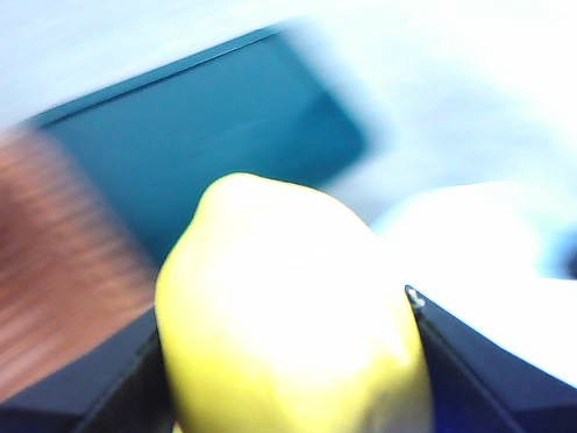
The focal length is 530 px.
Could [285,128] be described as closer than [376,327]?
No

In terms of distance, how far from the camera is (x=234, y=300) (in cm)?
9.1

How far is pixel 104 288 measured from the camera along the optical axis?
30.4 cm

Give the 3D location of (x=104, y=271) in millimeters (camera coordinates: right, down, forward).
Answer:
(-105, 31, 304)

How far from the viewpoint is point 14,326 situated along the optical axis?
325mm

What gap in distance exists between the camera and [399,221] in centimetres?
46.9

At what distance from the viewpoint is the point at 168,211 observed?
394 mm

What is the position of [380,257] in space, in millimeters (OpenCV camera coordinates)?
(19, 9, 111)

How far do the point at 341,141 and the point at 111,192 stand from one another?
0.208 m

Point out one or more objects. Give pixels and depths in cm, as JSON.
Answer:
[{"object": "lemon", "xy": [289, 336], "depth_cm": 8.6}]

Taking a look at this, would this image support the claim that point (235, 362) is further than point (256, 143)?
No

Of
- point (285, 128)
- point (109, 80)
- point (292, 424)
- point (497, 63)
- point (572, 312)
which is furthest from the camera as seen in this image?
point (497, 63)

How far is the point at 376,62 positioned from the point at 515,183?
191 millimetres

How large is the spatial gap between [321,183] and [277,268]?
362 millimetres

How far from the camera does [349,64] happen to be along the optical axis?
53.1cm

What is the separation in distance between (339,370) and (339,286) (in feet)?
0.049

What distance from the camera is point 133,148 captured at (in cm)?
40.7

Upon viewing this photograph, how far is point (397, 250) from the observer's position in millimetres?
455
